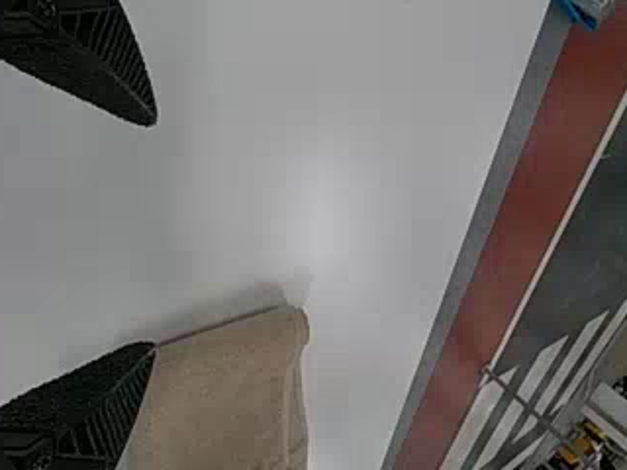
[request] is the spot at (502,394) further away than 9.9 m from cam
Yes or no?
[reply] No
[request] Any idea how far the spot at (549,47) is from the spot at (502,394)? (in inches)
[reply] Approx. 135.8 in
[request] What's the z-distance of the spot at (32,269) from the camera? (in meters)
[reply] Approx. 0.265 m
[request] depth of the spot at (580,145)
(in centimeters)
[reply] Approx. 235.8 cm
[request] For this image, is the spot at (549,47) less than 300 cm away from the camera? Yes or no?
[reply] Yes
